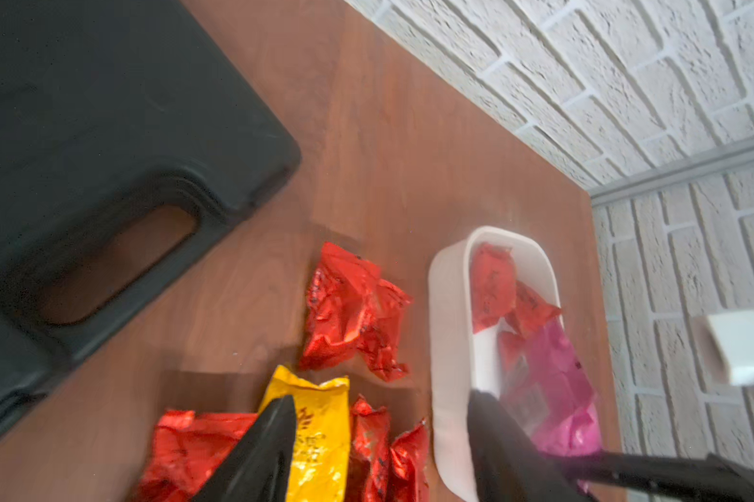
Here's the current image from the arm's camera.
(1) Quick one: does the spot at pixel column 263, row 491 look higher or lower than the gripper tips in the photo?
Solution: lower
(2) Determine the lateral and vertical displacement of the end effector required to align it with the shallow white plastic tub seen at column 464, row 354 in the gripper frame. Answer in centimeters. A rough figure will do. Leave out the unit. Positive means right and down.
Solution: (7, 14)
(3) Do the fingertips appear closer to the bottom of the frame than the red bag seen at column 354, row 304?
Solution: yes
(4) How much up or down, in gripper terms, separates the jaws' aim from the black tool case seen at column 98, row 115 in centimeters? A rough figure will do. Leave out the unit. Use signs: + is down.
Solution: -6
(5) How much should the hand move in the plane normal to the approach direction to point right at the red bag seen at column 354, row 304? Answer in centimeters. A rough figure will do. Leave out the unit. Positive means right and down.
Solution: (-2, 8)
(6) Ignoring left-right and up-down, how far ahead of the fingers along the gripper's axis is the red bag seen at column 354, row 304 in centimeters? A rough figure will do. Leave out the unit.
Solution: 14
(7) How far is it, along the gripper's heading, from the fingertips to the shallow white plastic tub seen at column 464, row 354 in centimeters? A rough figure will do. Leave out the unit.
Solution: 14
